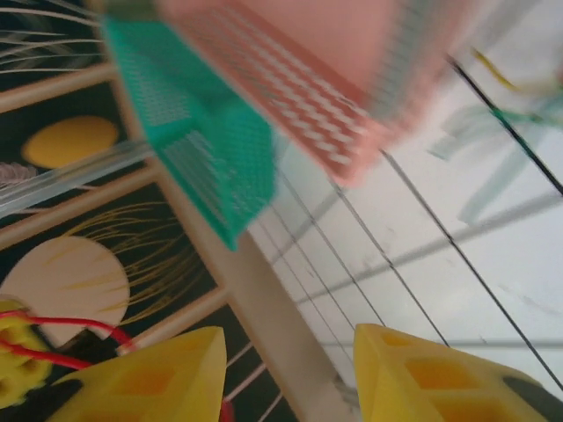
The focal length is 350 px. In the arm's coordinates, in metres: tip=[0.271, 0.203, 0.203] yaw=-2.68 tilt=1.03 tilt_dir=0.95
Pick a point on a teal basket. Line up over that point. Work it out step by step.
Teal basket: at (212, 141)
Going straight down, the gripper lands: right of the image
Offset right in the image ≈ -0.256 m
Offset up in the image ≈ -0.134 m
Image right, in the arm's axes = (cos(yaw), sin(yaw)) = (cos(-2.68), sin(-2.68)) = (-0.895, -0.445)
Image up, in the arm's axes = (-sin(yaw), cos(yaw)) = (0.445, -0.895)
Move = offset right × image right + offset up × image up = -0.256 × (-0.895, -0.445) + (-0.134) × (0.445, -0.895) = (0.169, 0.234) m
New position = tip + move = (0.271, 0.203) + (0.169, 0.234) = (0.440, 0.437) m
Distance to move = √(0.169² + 0.234²) = 0.289 m
Lined up before the move (within 0.02 m)? 0.289 ≥ 0.02, so no
